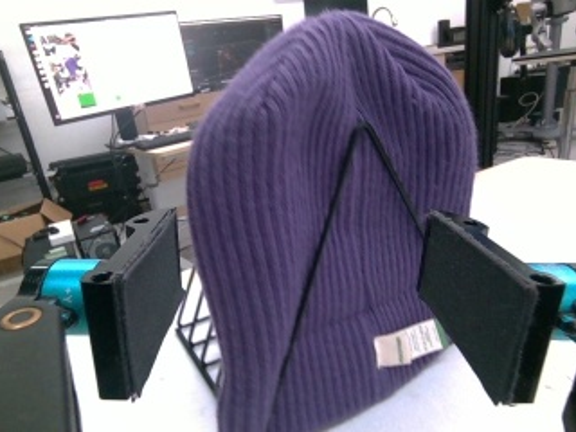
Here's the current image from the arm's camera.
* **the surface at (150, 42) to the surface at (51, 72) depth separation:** 0.21 m
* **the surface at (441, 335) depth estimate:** 0.28 m
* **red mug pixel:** no red mug in this image
